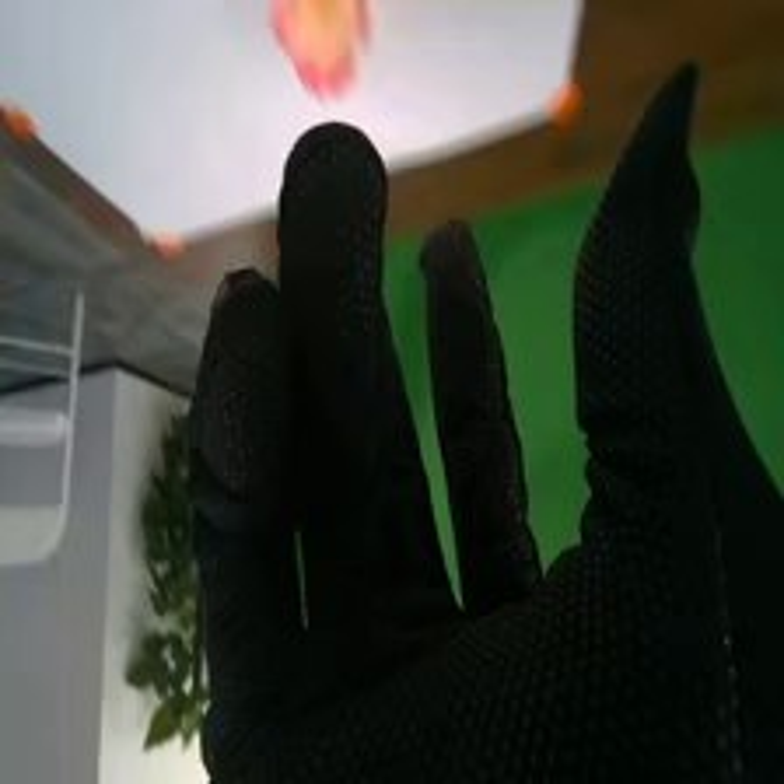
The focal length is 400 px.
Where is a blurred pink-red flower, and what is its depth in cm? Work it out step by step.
Position in the image: (323, 36)
Opposite edges: (281, 49), (365, 49)
Size in the image = 365 - 281 = 84 px
True size ≈ 3.8 cm
Distance from the camera = focal length · true size / size in the image = 400 · 3.8 / 84 = 18.1 cm
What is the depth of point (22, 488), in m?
2.04
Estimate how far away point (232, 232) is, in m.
0.30
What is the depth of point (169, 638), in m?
2.70
